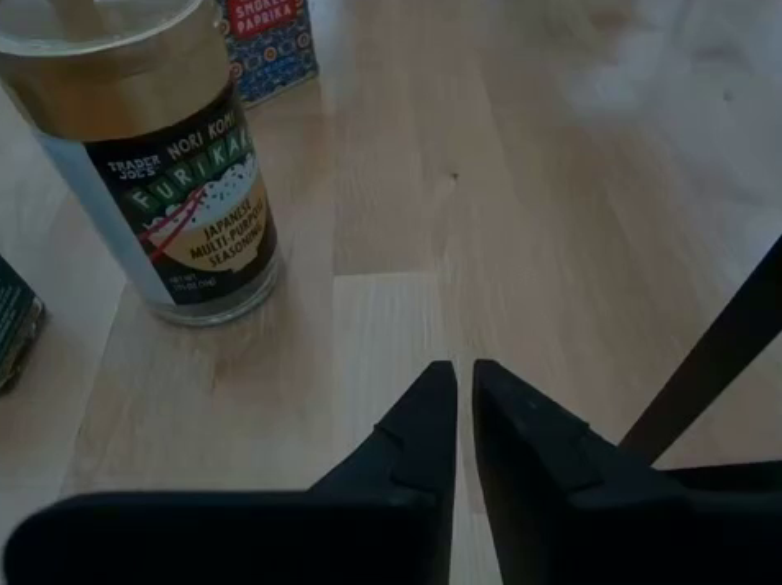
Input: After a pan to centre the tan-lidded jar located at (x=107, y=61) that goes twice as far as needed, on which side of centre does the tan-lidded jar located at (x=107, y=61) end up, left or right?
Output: right
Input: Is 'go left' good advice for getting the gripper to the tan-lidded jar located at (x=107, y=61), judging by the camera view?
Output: yes
